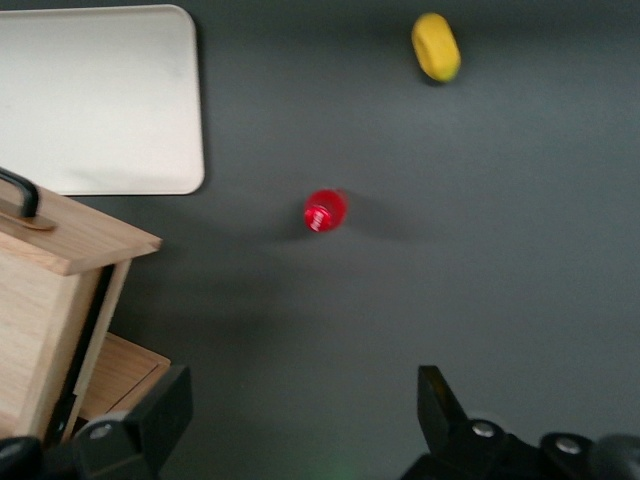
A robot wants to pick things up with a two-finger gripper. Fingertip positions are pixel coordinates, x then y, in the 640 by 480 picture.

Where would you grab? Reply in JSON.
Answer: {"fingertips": [[325, 194], [325, 237]]}

